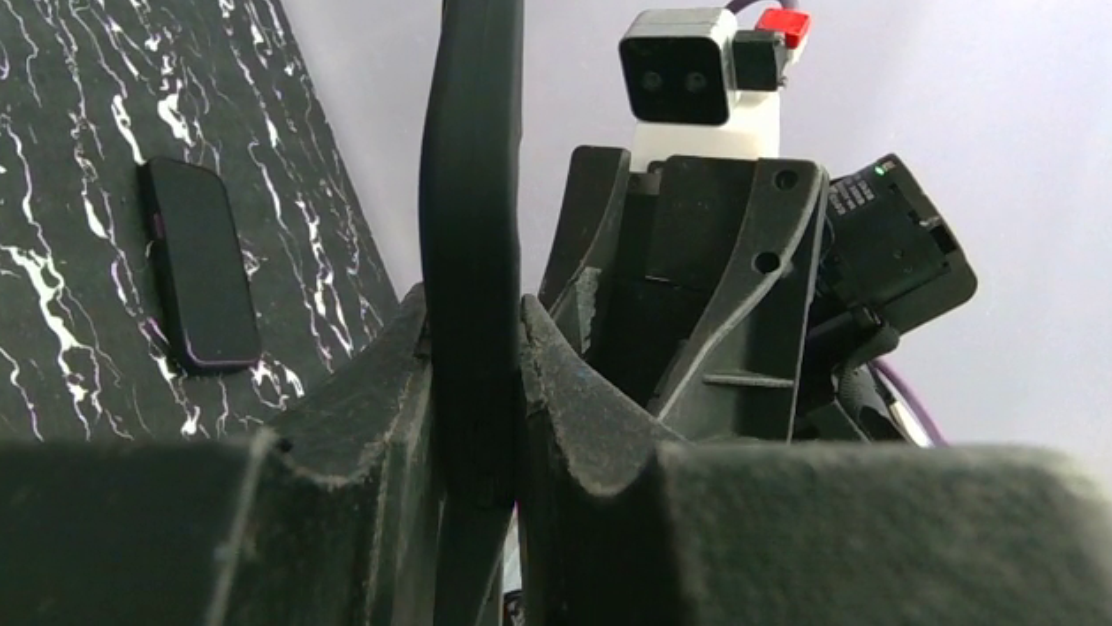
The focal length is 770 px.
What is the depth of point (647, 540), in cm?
3.8
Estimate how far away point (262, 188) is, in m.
0.642
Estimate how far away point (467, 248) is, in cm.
9.8
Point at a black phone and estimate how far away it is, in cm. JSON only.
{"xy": [209, 319], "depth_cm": 50.7}
